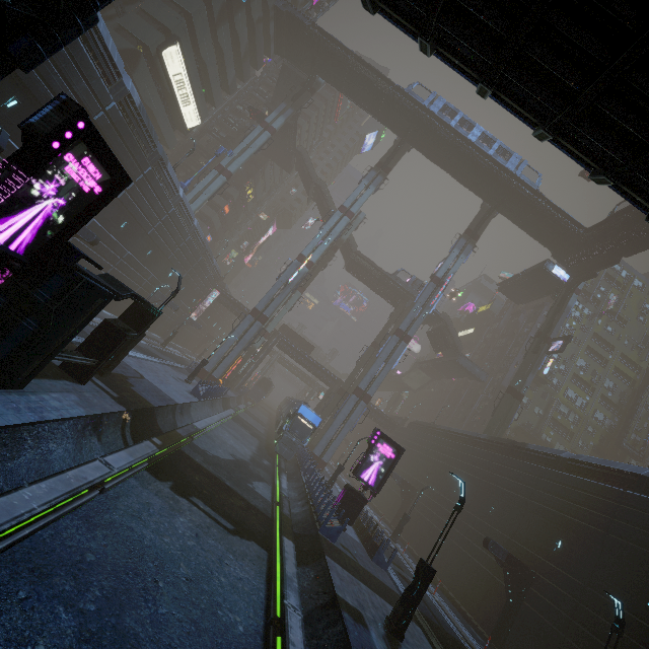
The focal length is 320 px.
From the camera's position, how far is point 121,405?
1289 centimetres

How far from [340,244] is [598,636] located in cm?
4838

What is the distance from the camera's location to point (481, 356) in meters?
70.0

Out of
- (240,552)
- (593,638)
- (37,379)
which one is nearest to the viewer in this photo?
(37,379)

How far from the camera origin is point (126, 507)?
30.9 ft

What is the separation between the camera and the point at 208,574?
9.25 meters

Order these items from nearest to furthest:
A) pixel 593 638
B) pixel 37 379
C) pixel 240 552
1. pixel 37 379
2. pixel 240 552
3. pixel 593 638

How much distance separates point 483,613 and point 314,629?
789 inches

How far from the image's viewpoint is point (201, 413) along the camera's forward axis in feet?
83.6

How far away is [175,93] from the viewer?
3766 cm

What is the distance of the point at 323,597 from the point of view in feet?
36.3

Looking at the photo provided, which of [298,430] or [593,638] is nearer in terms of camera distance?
[593,638]

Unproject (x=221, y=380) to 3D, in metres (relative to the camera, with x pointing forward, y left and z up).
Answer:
(41.03, 13.01, -7.12)

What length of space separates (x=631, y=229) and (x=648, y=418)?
123 feet

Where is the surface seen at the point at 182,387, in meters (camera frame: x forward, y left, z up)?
(24.70, 10.85, -4.82)

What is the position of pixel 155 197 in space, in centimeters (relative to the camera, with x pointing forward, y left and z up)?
(2856, 1486, 1120)

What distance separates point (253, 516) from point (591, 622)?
60.8 ft

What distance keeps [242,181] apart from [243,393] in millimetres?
39573

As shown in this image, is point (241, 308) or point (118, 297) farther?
point (241, 308)

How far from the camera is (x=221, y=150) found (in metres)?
34.8

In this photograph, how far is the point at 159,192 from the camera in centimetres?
2859

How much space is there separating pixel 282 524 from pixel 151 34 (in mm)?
44198

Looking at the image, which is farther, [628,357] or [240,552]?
[628,357]
